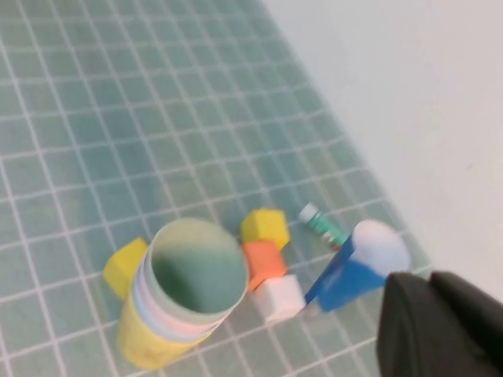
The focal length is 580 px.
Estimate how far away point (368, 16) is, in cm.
75.7
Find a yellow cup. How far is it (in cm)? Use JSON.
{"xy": [148, 350], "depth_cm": 46.4}
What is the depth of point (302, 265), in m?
0.638
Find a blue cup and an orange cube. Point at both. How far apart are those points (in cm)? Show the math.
Blue cup: pixel (373, 252), depth ~ 52.1 cm
Orange cube: pixel (265, 261), depth ~ 57.2 cm
Offset across the image ~ 9.2 cm
Depth offset = 57.2 - 52.1 = 5.1 cm
Distance = sqrt(offset across the image**2 + depth offset**2) = sqrt(9.2**2 + 5.1**2) = 10.5 cm
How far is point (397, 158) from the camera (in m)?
0.742
